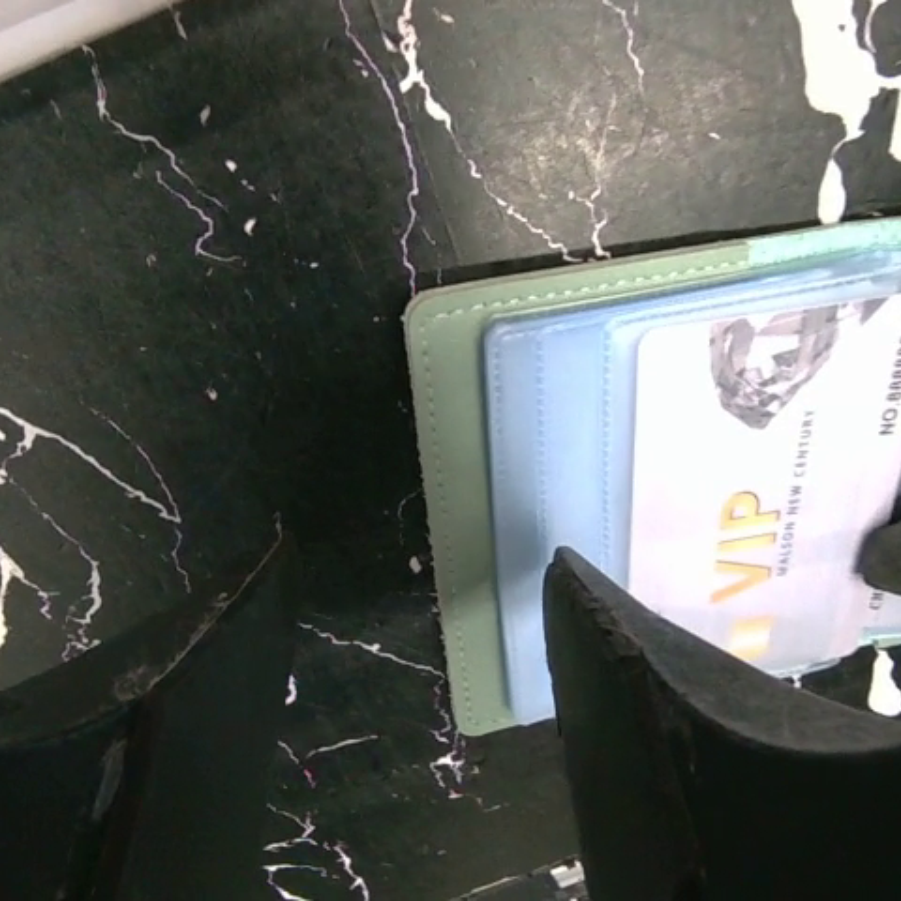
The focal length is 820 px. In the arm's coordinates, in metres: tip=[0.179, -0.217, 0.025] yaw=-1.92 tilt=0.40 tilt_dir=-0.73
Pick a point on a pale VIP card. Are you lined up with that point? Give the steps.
Pale VIP card: pixel (753, 470)
Where the gripper would land: (408, 528)
Error right in the picture ≈ 0.065 m
Error up in the picture ≈ 0.011 m
Picture right, in the arm's axes = (cos(yaw), sin(yaw)) = (cos(-1.92), sin(-1.92)) = (-0.342, -0.940)
Picture up, in the arm's axes = (-sin(yaw), cos(yaw)) = (0.940, -0.342)
Move = error right * picture right + error up * picture up = 0.065 * (-0.342, -0.940) + 0.011 * (0.940, -0.342) = (-0.012, -0.065) m
New position = tip + move = (0.179, -0.217) + (-0.012, -0.065) = (0.167, -0.282) m
Length of the move = sqrt((-0.012)^2 + (-0.065)^2) = 0.066 m
Lined up (within 0.02 m)? 0.066 >= 0.02, so no
